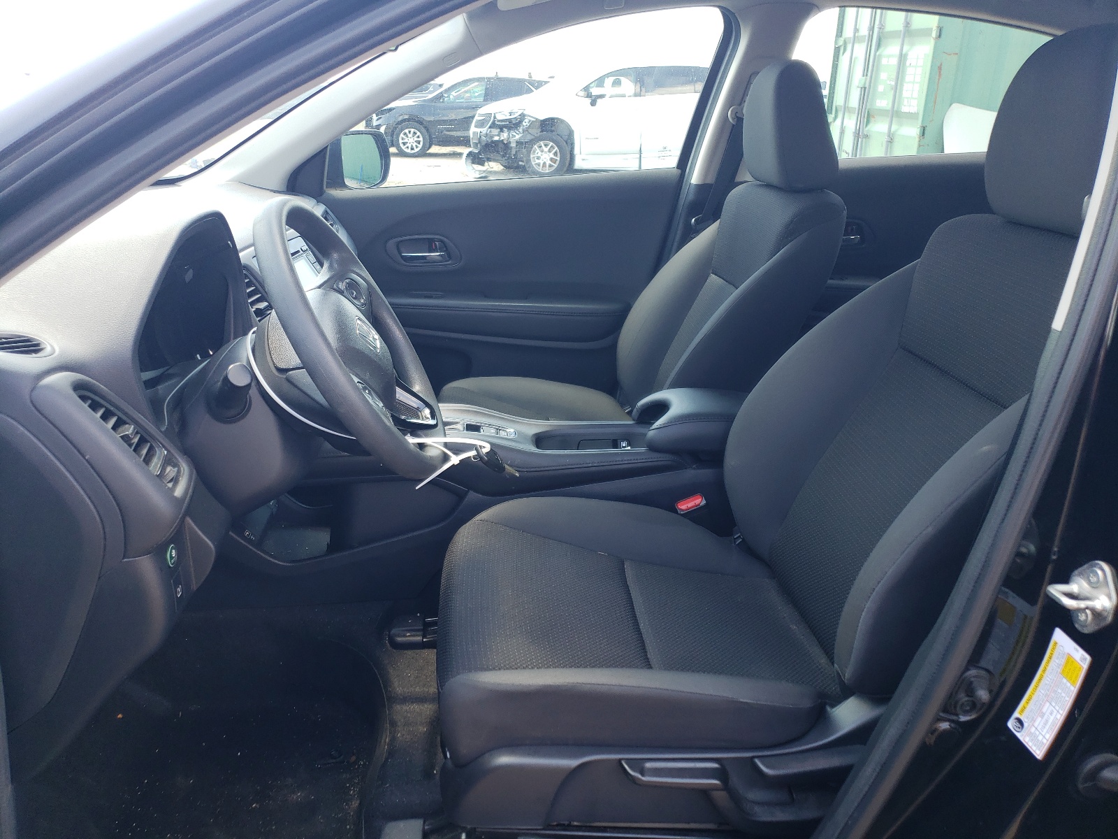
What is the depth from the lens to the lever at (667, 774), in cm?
92.2
